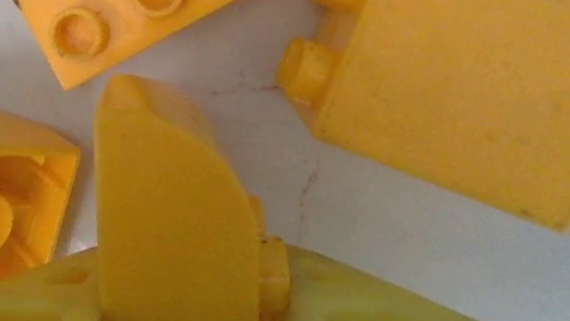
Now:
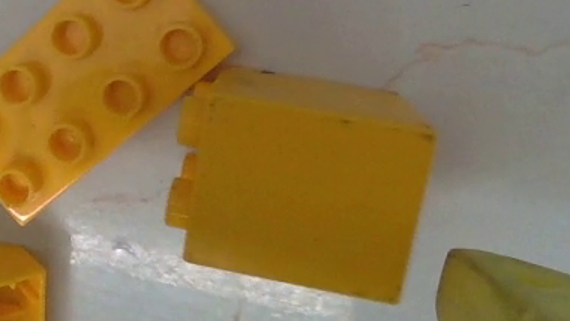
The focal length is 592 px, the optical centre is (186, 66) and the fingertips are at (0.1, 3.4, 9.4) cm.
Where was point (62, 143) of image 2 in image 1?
out of view
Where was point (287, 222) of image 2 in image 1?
[458, 106]
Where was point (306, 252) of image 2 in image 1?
[472, 148]
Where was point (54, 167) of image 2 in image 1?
[133, 19]
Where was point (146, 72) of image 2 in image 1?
out of view
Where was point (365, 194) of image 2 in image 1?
[563, 84]
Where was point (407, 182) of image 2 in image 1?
out of view
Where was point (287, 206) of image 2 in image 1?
[464, 85]
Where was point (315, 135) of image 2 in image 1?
[521, 1]
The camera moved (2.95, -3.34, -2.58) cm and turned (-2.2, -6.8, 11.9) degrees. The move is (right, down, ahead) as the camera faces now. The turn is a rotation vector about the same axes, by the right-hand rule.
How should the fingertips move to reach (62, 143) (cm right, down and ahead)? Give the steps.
Same point in image 1: out of view, so can't triangulate
Estimated depth ~ 13.0 cm
Right of the camera = (x - centre x) * depth / focal length = (62 - 186) * 13.0 / 592 = -2.7 cm
Down from the camera = (y - centre y) * depth / focal length = (143 - 66) * 13.0 / 592 = 1.7 cm
From the fingertips = (right, down, depth) - fingertips = (-2.7, 1.7, 13.0) - (0.1, 3.4, 9.4) = (-2.8, -1.7, 3.6) cm
Would the fingertips close on that exact spot? no
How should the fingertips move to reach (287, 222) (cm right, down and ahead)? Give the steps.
Same point in image 1: (458, 106)
Lens distortion: small
With the camera's turn undone = (458, 106) rotated by (2.2, 6.8, -11.9) degrees = (548, 17)
Parallax in x = 548 - 287 = 261 px
Pixels from centre = 548 - 186 = 362 px
Depth = (focal length * move right - pixels from centre * move ahead) / parallax = (592 * 2.95 - 362 * (-2.58)) / 261 = (1746.4 - (-933.96)) / 261 = 2680.36 / 261 = 10.3 cm
Right of the camera = (x - centre x) * depth / focal length = (287 - 186) * 10.3 / 592 = 1.8 cm
Down from the camera = (y - centre y) * depth / focal length = (222 - 66) * 10.3 / 592 = 2.7 cm
From the fingertips = (right, down, depth) - fingertips = (1.8, 2.7, 10.3) - (0.1, 3.4, 9.4) = (1.7, -0.7, 0.9) cm
Would the fingertips close on that exact spot? maybe
